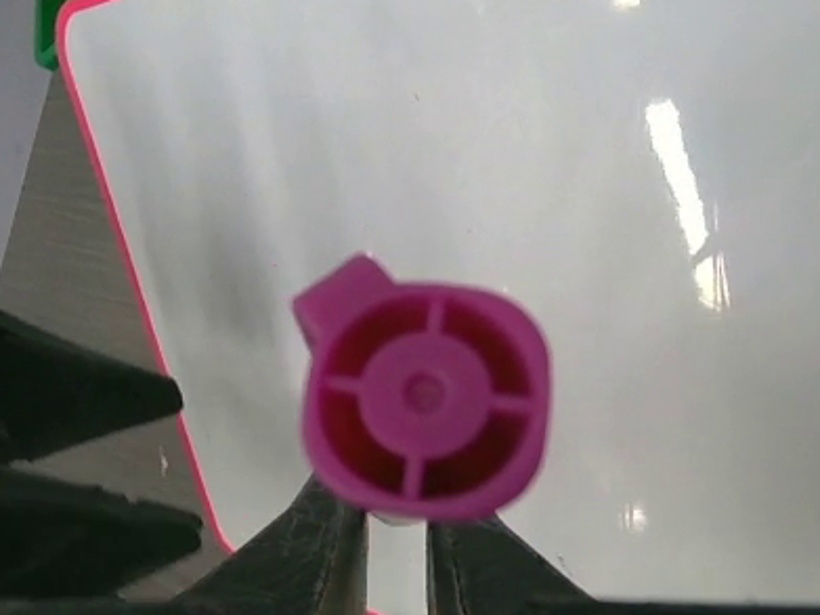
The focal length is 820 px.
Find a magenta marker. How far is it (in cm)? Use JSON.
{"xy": [426, 397], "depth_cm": 7.0}
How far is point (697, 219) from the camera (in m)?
0.224
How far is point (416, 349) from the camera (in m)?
0.070
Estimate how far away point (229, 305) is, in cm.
37.1
